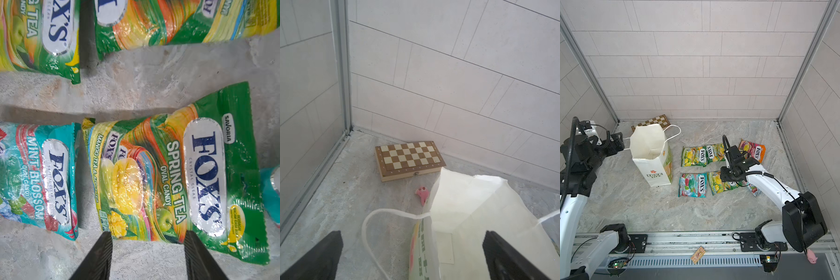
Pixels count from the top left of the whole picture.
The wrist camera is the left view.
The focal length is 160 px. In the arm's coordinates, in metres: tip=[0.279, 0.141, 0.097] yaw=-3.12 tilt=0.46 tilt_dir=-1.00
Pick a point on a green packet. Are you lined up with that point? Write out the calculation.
Green packet: pixel (173, 181)
Where the gripper would land: (158, 206)
Gap right in the image ~ 0.012 m
Gap up in the image ~ 0.021 m
Image right, in the arm's axes = (cos(yaw), sin(yaw)) = (cos(-3.12), sin(-3.12)) = (-1.000, -0.022)
Image up, in the arm's axes = (-sin(yaw), cos(yaw)) = (0.022, -1.000)
Move = gap right * image right + gap up * image up = 0.012 * (-1.000, -0.022) + 0.021 * (0.022, -1.000) = (-0.012, -0.021) m
Goal = tip + move = (0.279, 0.141) + (-0.012, -0.021) = (0.267, 0.120) m
Length of the move = sqrt((-0.012)**2 + (-0.021)**2) = 0.024 m
Lined up (within 0.02 m)? 0.024 >= 0.02, so no
